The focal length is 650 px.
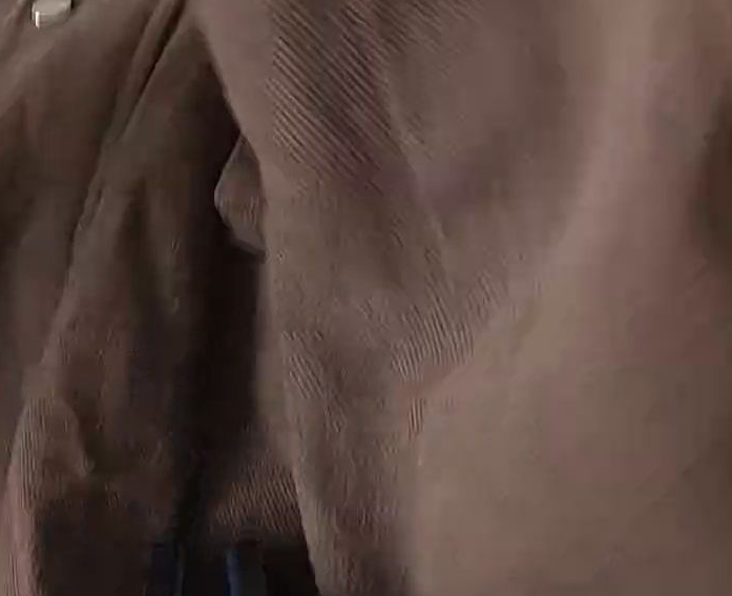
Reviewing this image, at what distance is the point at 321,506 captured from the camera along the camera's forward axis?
10.8 centimetres

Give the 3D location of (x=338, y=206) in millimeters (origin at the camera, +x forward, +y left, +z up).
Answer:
(106, 4, 15)

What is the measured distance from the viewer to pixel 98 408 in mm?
119

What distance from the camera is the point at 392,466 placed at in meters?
0.10

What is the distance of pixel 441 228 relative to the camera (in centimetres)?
10.4

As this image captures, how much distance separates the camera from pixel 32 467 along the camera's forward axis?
0.11m

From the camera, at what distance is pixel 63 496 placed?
4.24 inches

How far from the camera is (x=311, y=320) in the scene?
112mm

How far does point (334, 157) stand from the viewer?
10.5 centimetres

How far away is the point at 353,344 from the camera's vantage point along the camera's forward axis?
109mm
